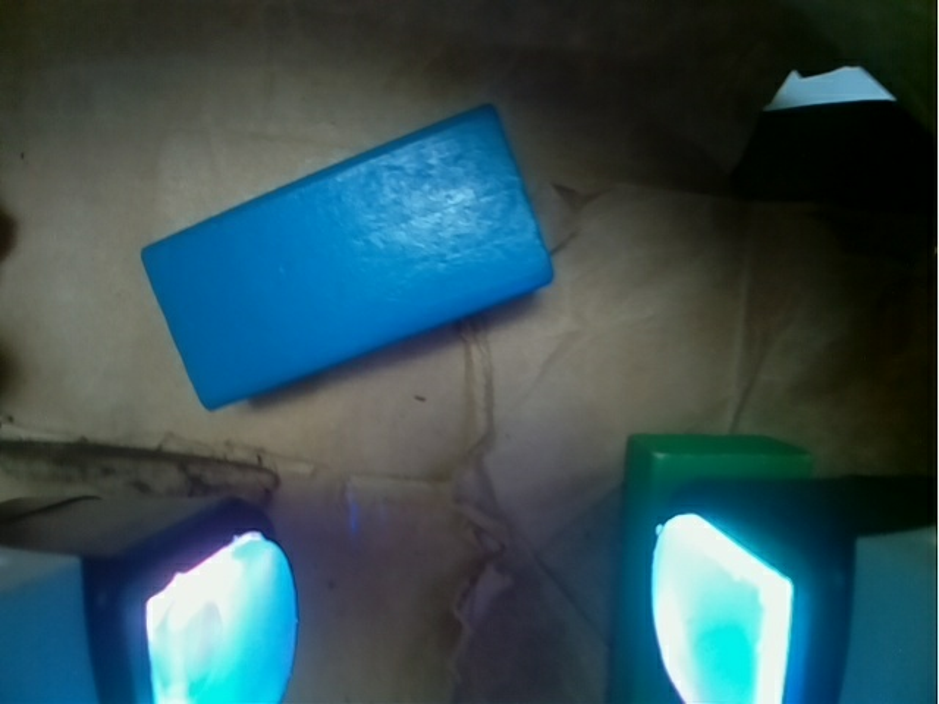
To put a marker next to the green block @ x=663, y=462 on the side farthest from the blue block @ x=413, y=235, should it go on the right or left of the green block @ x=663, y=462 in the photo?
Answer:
Right
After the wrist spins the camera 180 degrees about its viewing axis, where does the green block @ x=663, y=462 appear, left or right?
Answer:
Left
